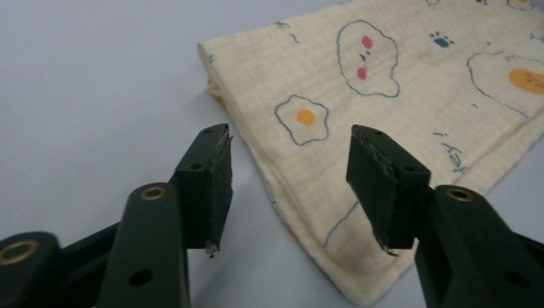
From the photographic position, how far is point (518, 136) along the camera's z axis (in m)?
0.178

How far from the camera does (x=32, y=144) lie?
0.422 feet

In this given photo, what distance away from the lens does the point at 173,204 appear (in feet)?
0.222

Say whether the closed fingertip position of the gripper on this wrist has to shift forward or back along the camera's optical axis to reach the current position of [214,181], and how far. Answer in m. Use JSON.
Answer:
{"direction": "back", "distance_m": 0.033}

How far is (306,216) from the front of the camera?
0.128 meters

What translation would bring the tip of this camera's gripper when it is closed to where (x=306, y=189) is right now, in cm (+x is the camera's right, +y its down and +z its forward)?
(0.7, 1.0, 2.1)

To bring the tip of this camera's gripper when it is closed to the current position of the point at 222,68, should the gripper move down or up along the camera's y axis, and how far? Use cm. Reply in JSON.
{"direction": "up", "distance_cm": 5.1}

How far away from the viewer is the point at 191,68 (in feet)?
0.554

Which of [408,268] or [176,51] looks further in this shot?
[176,51]

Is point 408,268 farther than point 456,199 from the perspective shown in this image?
Yes

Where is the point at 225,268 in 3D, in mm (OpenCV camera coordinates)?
(-19, 46, 112)

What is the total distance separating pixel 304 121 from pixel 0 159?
0.143 metres

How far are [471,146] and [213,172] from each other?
0.163 metres

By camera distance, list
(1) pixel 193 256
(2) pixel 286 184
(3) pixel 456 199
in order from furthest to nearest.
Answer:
1. (2) pixel 286 184
2. (1) pixel 193 256
3. (3) pixel 456 199

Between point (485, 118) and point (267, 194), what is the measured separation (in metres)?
0.156

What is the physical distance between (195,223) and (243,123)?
0.237 ft

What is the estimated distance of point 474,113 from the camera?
0.182 m

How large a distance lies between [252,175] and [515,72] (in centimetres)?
21.7

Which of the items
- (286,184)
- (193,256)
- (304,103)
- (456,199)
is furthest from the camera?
(304,103)

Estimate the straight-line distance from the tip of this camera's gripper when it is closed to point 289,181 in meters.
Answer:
0.023

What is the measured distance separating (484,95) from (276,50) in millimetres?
150

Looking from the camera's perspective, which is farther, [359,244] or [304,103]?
[304,103]

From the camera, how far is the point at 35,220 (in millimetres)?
111

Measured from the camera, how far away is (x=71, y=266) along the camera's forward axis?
2.42 inches

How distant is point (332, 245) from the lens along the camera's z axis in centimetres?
12.1

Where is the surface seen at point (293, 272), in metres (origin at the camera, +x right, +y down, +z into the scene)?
(0.009, 0.049, 0.115)

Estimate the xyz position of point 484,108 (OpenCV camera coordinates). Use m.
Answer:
(0.143, -0.031, 0.186)
